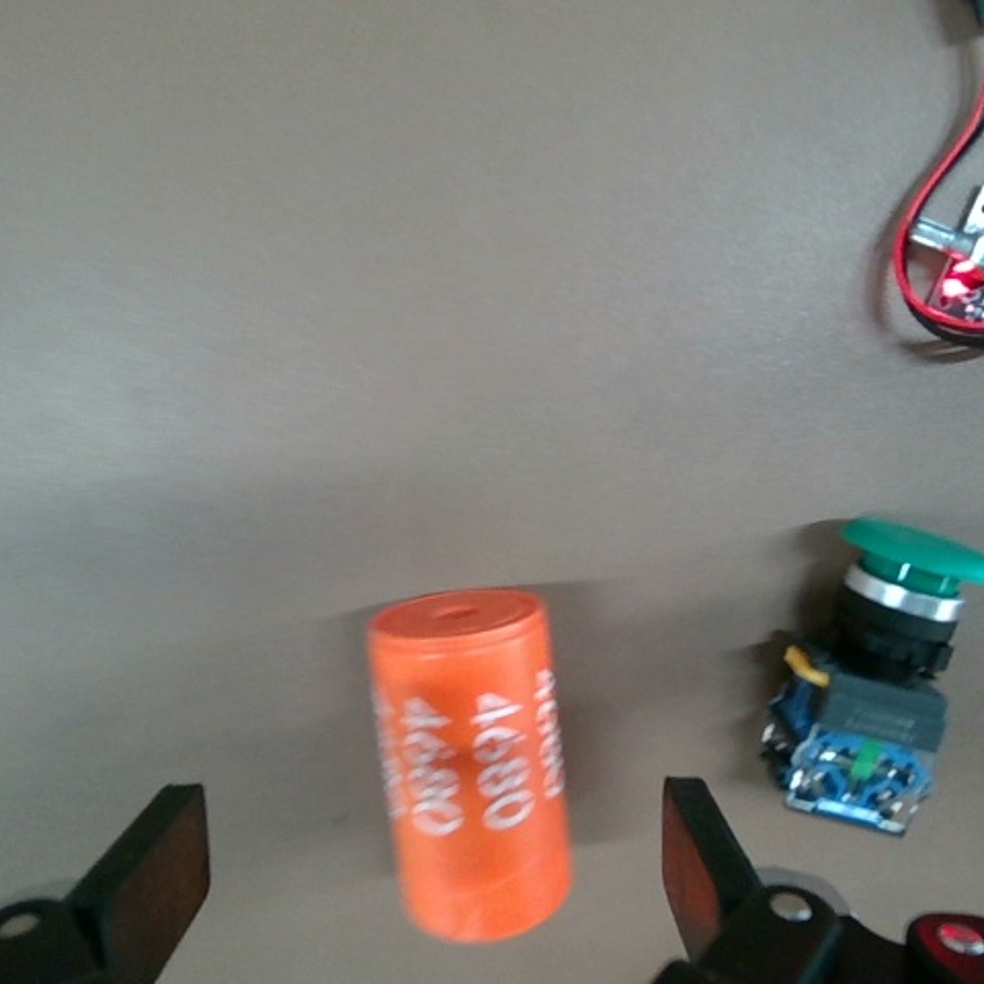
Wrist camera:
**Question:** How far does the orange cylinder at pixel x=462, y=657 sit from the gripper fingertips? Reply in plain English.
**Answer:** The gap is 3.3 cm.

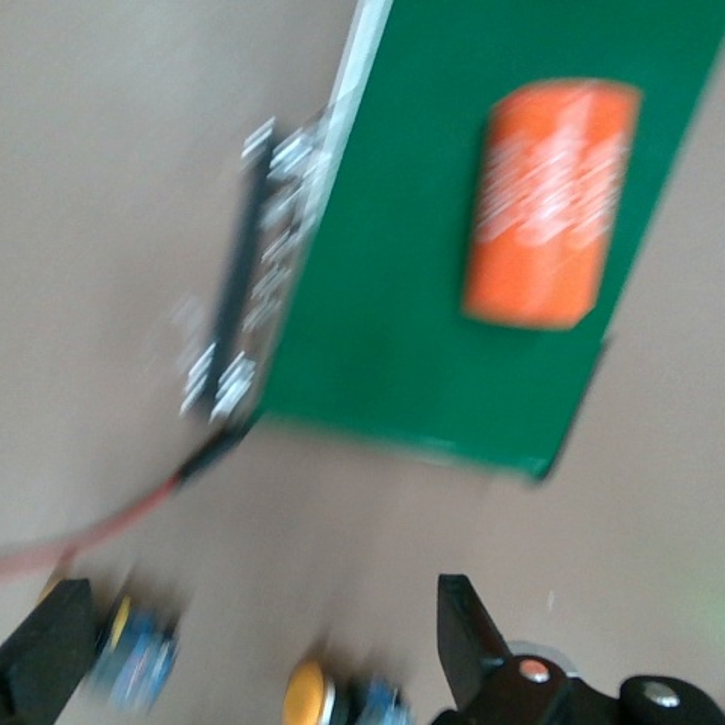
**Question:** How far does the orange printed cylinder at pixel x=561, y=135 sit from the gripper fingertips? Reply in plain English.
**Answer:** The gap is 19.3 cm.

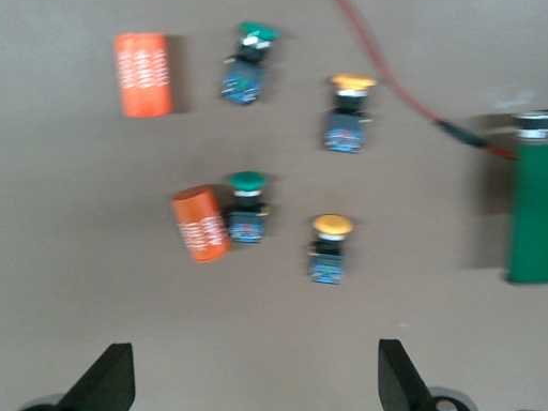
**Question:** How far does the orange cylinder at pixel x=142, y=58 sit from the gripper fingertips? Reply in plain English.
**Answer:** The gap is 33.9 cm.

